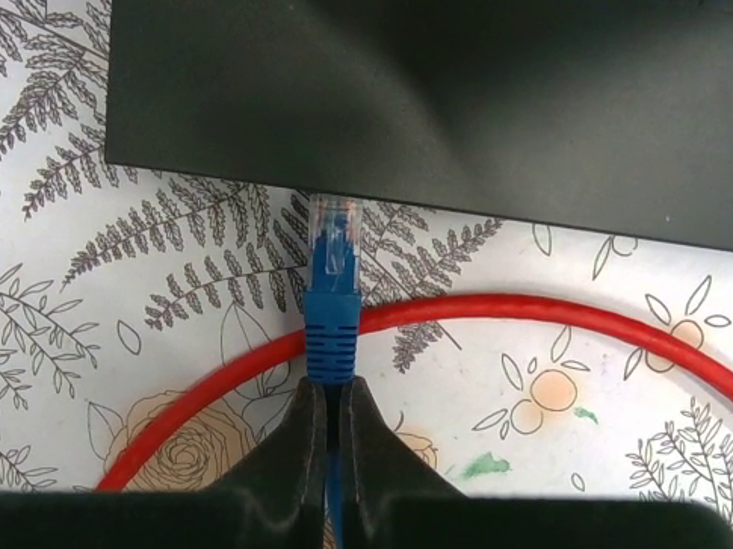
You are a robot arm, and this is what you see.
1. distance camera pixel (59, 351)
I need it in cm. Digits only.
14.4
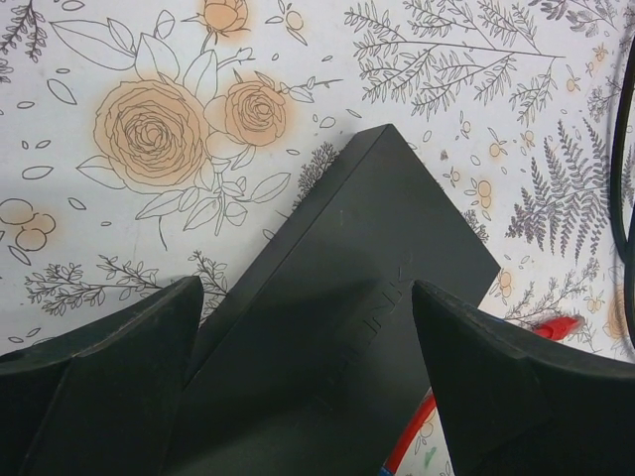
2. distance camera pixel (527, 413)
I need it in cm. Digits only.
7.1
